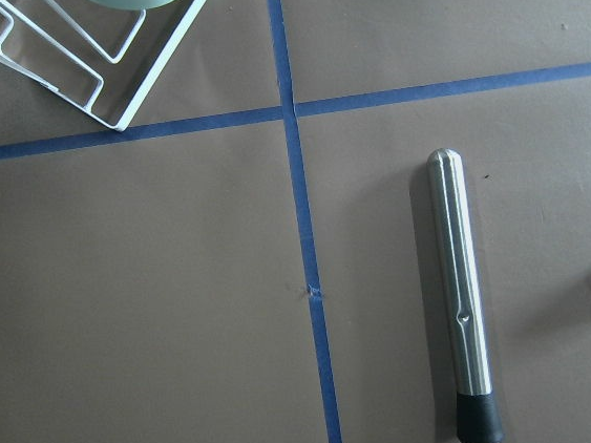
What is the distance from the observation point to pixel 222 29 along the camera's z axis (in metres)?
0.357

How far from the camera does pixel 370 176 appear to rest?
0.356 m

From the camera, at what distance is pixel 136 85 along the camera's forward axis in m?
0.355

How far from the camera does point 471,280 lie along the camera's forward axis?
0.338m

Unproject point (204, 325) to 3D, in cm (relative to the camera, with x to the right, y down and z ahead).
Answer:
(-6.7, 7.7, 35.7)

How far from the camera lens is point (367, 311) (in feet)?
1.166

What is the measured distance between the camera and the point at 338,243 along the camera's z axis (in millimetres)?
356

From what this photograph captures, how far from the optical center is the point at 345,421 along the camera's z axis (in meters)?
0.355

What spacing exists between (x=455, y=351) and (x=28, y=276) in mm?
313

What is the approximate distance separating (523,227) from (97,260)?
0.312 m

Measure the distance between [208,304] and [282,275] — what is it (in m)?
0.059

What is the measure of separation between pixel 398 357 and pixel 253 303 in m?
0.113

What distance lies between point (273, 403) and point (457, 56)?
0.286 metres

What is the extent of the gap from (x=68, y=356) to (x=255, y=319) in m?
0.140

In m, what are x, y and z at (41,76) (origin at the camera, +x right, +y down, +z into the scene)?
(-0.183, -0.105, 0.356)

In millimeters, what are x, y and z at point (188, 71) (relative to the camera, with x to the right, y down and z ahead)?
(-77, -108, 357)

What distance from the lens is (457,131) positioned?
0.355m

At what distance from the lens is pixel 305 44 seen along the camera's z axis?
14.02 inches
